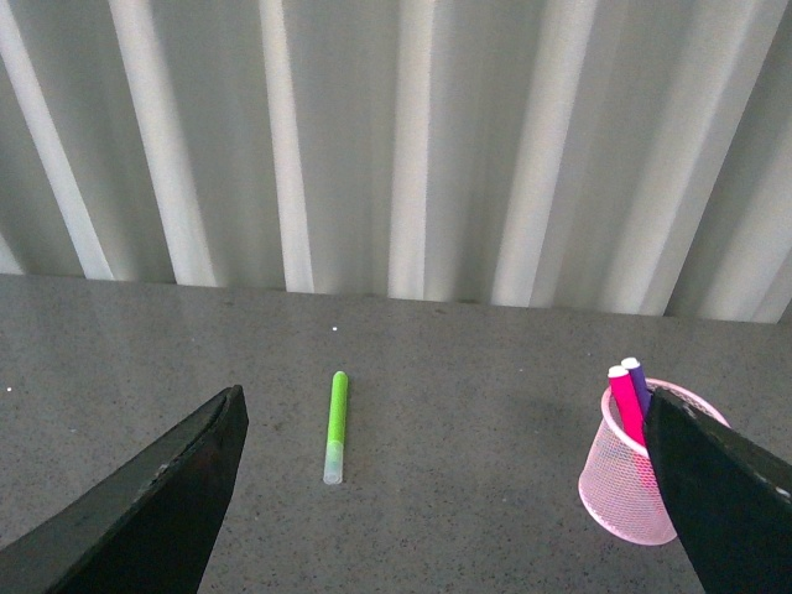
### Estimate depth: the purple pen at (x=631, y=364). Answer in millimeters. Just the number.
377

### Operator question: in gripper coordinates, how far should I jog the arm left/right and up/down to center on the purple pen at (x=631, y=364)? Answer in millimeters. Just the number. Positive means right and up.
+172, -159

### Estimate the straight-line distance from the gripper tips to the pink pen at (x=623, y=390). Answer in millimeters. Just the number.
317

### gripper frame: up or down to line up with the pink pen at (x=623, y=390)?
down

